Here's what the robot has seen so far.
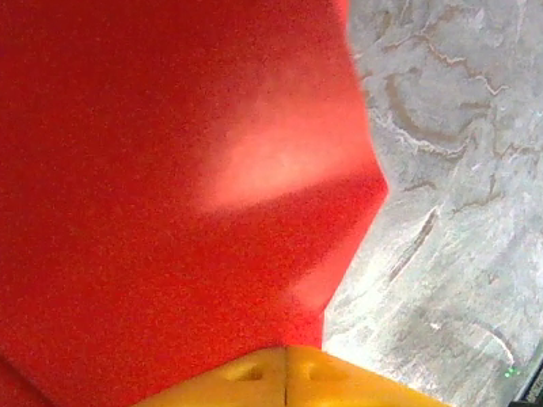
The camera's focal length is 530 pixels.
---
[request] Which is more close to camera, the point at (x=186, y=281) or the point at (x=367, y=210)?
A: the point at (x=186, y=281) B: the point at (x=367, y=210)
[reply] A: the point at (x=186, y=281)
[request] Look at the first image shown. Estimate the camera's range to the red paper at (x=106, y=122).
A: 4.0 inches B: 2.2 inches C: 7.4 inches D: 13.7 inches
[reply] B: 2.2 inches
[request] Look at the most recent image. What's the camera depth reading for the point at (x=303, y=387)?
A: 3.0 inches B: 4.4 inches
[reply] A: 3.0 inches
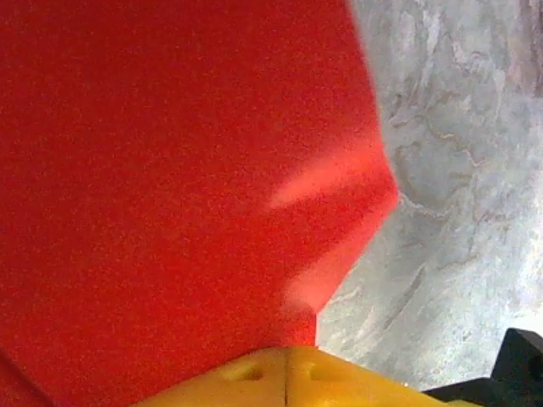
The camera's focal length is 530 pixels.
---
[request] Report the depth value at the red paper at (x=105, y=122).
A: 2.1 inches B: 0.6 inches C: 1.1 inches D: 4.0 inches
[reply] A: 2.1 inches
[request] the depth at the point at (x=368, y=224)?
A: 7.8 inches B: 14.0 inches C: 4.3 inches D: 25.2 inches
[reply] C: 4.3 inches
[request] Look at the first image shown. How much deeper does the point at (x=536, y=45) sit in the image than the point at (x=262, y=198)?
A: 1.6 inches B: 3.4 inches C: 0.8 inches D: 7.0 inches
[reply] B: 3.4 inches
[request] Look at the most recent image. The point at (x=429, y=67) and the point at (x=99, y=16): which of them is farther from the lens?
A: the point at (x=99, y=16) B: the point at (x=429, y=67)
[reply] B: the point at (x=429, y=67)
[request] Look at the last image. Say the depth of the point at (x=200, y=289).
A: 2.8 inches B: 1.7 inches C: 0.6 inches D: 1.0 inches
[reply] A: 2.8 inches
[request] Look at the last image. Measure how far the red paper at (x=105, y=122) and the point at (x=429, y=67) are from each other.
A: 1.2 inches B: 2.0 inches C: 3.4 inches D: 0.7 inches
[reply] C: 3.4 inches
